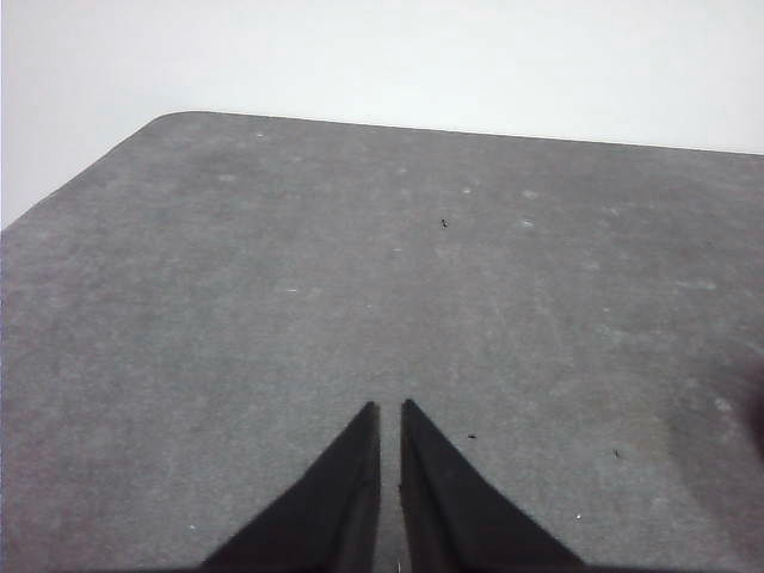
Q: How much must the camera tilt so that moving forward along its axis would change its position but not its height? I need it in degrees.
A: 33
